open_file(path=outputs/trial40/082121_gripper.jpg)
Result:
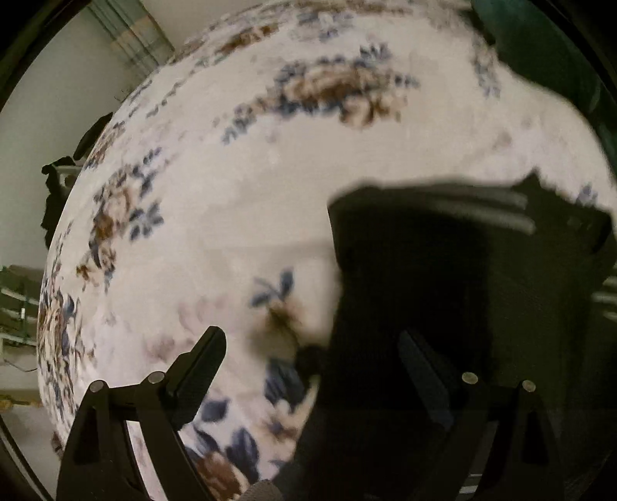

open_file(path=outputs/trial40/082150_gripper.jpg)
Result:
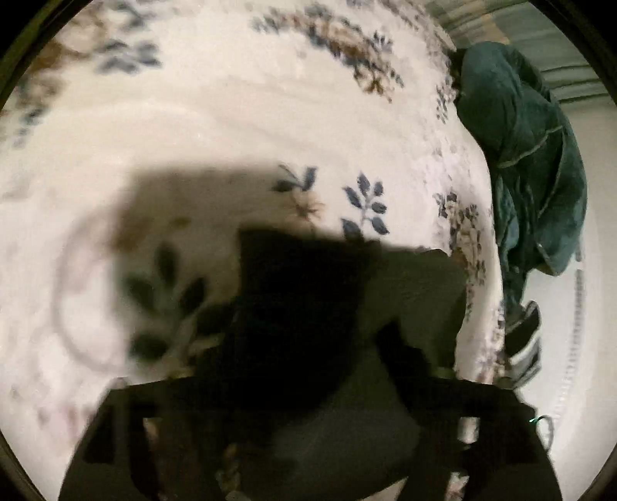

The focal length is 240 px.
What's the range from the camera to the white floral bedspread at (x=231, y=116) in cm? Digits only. 12.4
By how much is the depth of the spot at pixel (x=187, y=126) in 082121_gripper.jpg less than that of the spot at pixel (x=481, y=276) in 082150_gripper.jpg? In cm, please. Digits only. 9.6
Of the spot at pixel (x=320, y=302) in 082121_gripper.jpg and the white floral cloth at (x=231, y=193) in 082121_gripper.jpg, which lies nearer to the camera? spot at pixel (x=320, y=302) in 082121_gripper.jpg
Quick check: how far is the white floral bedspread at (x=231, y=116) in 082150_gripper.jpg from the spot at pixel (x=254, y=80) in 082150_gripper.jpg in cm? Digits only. 4.2
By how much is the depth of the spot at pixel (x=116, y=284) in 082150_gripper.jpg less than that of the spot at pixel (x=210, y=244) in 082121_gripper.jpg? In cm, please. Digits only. 8.6
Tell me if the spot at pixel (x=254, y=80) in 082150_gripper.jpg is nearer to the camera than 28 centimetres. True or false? True
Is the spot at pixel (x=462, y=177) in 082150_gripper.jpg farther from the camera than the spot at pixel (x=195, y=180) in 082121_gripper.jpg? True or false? True
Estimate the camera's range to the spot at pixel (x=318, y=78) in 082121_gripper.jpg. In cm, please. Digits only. 21.3
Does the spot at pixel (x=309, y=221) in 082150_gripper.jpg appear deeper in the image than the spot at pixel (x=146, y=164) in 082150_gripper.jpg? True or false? True
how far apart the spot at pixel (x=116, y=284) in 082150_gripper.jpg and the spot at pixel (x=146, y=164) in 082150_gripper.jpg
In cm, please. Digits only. 6.5
